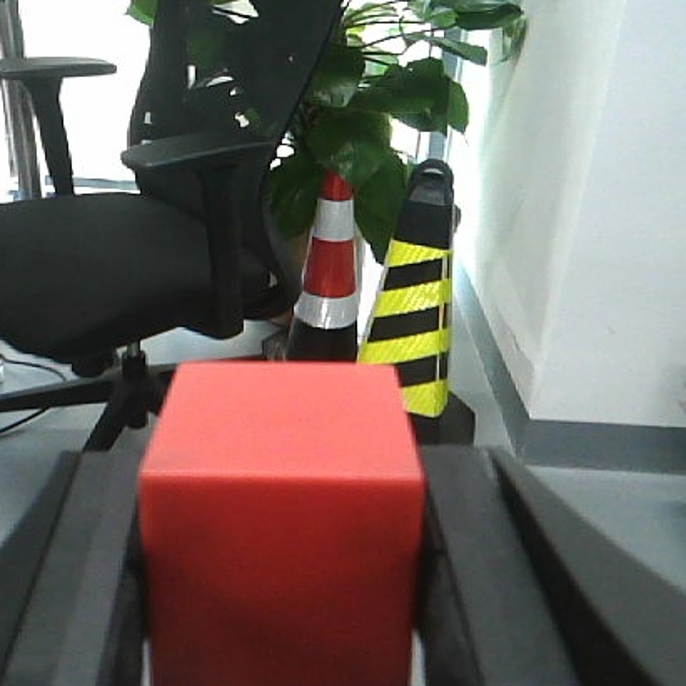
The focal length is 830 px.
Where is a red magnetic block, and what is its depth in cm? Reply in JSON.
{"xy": [281, 478], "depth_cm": 8.6}
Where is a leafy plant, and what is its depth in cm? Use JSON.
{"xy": [418, 94], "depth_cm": 164.0}
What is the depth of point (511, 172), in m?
1.778
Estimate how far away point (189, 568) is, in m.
0.090
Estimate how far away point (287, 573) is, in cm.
9.0
